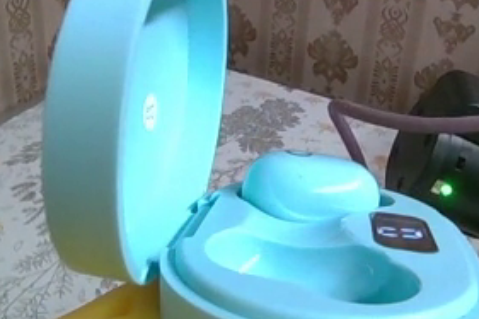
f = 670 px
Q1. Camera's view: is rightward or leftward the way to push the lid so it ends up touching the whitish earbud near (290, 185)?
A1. Rightward

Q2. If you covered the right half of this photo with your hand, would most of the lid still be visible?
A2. Yes

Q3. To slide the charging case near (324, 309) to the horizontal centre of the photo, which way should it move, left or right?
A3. Left

